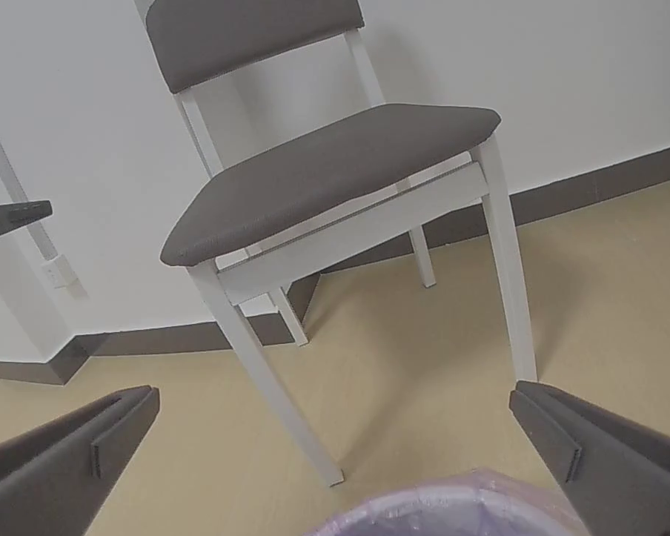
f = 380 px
Between the spot at 539,367 and the spot at 617,428, which is nearer the lens? spot at 617,428
Work out which of the spot at 126,36 and the spot at 381,76 is closer to the camera. spot at 126,36
Camera distance of the spot at 194,478 (cm)? Roughly is fine. Number only. 65
Do you think the spot at 601,178 or the spot at 514,296 is closer to the camera? spot at 514,296
Give me the direct distance from the spot at 514,296 to the spot at 601,178. (in cm) Roughly is fine. Number only. 63
